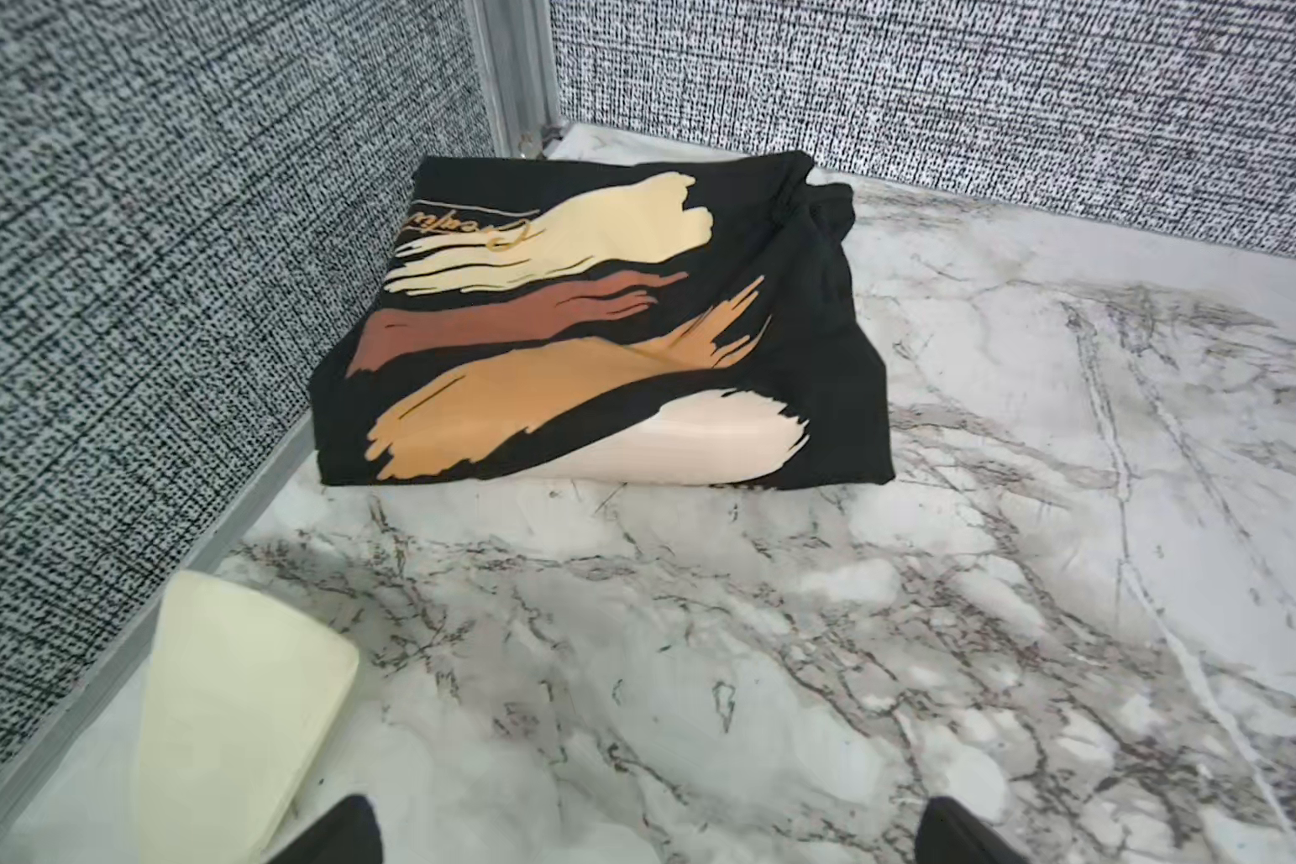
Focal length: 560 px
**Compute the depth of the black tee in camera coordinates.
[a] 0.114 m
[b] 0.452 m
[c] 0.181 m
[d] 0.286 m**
d

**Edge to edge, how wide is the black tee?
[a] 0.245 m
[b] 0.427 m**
a

